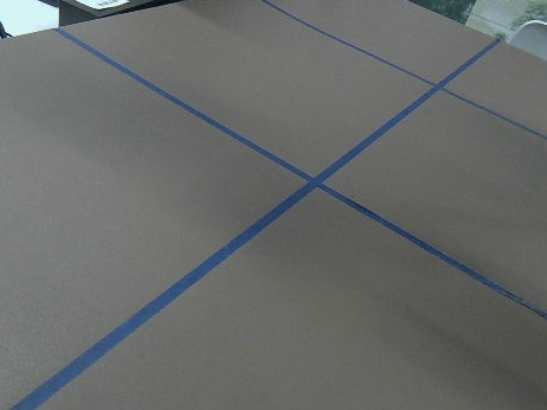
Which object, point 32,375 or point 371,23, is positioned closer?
point 32,375

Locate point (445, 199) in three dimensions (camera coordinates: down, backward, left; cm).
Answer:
(-0.6, -60.9, -18.9)

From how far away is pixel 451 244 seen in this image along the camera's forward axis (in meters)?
0.545

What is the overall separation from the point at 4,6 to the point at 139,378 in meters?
0.856

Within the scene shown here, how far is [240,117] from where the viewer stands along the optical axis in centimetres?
63.9

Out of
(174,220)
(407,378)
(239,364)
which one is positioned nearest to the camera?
(239,364)

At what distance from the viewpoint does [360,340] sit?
16.34 inches

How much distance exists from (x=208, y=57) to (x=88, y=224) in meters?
0.378

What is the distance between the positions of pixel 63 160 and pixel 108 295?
6.53 inches

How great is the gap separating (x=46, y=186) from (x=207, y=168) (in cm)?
15.2

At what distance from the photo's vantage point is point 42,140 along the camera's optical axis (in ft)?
1.671

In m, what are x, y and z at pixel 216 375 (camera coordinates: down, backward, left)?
(0.112, -0.359, 0.038)

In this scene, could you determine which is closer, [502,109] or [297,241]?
[297,241]

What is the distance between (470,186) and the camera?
0.646m

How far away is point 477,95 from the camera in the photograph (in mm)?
882

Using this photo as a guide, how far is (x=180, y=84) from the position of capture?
2.178ft

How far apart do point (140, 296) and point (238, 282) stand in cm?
7.8

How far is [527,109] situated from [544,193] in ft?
0.862

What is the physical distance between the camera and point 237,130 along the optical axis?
0.613 metres

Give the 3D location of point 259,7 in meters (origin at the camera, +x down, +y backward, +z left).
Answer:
(-0.338, -0.953, 0.024)

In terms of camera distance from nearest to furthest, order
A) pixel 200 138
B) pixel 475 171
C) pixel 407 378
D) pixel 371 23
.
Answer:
pixel 407 378 < pixel 200 138 < pixel 475 171 < pixel 371 23

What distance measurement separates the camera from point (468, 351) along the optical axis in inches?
17.12

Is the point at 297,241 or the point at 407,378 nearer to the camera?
the point at 407,378
